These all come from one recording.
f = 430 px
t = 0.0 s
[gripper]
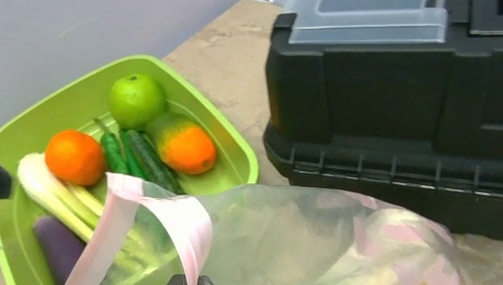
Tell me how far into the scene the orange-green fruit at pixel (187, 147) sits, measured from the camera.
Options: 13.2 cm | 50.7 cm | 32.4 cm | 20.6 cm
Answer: 50.7 cm
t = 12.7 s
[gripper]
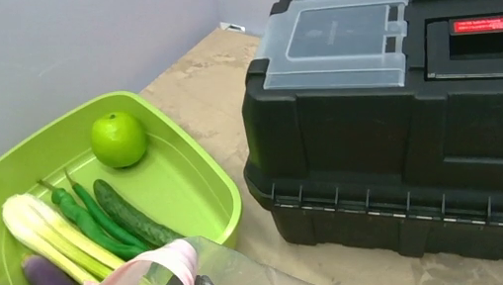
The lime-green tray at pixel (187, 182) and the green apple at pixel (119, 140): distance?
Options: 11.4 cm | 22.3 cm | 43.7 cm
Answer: 11.4 cm
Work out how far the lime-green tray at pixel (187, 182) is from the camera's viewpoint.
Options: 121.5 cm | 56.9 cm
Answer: 56.9 cm
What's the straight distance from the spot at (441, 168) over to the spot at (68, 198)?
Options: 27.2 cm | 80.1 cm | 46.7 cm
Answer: 46.7 cm
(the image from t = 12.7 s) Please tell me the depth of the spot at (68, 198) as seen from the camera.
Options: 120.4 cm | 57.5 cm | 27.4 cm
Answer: 57.5 cm
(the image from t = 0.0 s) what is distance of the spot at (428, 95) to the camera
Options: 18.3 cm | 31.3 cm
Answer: 31.3 cm
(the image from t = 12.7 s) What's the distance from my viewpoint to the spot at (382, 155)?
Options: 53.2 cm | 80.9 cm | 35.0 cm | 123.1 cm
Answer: 35.0 cm
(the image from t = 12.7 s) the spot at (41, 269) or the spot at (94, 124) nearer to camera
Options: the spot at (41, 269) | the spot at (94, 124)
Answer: the spot at (41, 269)
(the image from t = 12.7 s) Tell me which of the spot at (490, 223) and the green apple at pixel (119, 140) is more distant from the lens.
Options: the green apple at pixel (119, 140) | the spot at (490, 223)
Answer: the green apple at pixel (119, 140)
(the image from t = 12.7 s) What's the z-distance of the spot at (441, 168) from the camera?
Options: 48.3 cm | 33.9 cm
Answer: 33.9 cm
